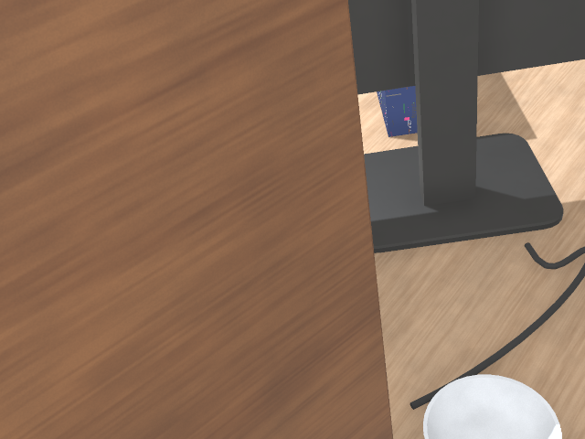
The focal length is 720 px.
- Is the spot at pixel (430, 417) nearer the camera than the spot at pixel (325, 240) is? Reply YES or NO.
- NO
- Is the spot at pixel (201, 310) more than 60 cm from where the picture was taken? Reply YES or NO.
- NO
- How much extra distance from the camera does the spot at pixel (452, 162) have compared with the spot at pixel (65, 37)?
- 51.4 cm.
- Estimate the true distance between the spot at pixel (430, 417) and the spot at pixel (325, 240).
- Approximately 27.0 cm.
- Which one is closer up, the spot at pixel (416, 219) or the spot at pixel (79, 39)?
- The spot at pixel (79, 39) is in front.
